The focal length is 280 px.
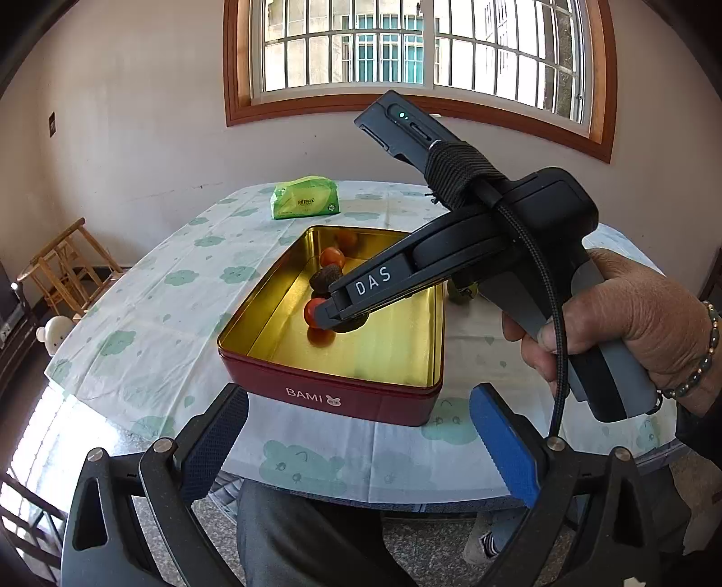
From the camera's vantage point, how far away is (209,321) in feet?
0.955

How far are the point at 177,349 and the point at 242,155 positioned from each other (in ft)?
3.178

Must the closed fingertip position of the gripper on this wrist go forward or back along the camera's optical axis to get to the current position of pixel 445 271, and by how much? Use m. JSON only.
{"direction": "back", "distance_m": 0.032}

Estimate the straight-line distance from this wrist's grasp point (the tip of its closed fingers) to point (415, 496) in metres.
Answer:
0.106

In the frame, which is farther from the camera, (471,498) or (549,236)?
(471,498)

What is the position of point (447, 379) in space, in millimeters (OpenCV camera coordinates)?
(78, 65, 233)

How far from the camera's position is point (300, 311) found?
0.304m

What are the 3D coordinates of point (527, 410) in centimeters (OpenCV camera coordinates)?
(14.7, 9.0, 20.0)

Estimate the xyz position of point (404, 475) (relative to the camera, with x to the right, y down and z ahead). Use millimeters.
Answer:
(32, 119, 169)

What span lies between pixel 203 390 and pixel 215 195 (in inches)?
43.88

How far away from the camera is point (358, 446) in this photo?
0.187 metres

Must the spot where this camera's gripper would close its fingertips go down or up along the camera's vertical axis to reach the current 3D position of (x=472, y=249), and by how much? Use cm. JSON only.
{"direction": "up", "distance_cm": 5.6}

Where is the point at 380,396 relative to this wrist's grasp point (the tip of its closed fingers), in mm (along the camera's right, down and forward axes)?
(14, 24, 47)

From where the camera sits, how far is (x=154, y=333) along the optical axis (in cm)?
27.3

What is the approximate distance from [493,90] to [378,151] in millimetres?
607

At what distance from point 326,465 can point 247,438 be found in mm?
65

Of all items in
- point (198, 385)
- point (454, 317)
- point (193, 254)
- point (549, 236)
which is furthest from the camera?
point (193, 254)

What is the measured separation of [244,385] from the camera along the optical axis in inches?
8.50

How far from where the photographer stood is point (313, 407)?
209mm

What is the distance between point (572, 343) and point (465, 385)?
5.54 inches

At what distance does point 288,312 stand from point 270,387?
0.377ft

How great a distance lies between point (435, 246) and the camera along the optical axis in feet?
0.323

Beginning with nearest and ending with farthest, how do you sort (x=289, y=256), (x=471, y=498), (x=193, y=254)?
1. (x=471, y=498)
2. (x=289, y=256)
3. (x=193, y=254)

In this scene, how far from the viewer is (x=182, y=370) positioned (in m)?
0.234

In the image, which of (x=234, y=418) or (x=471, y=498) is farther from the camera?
(x=471, y=498)

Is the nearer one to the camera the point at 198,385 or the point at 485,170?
the point at 485,170

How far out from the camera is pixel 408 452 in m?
0.183
